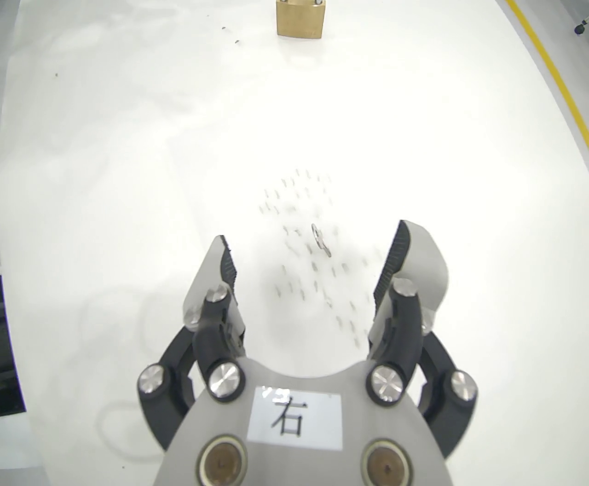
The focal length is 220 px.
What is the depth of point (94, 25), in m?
0.213
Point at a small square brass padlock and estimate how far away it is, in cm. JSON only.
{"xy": [300, 20], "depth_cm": 19.3}
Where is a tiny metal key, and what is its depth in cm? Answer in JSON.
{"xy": [321, 240], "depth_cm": 17.7}
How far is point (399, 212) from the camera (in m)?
0.183
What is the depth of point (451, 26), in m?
0.219
